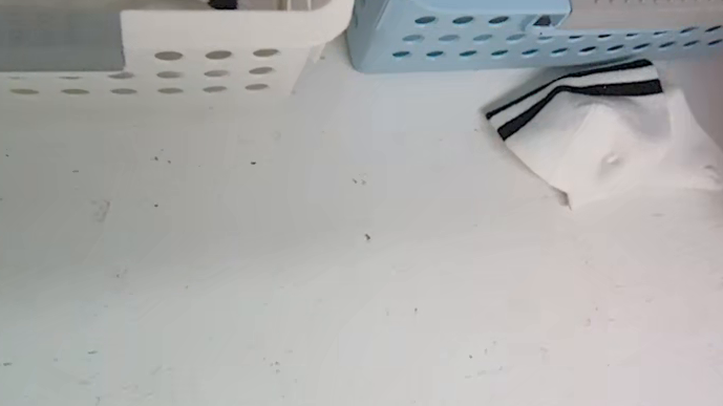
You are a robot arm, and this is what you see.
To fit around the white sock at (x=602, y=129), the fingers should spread 5.5 centimeters.
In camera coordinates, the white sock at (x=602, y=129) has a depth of 29.8 centimeters.
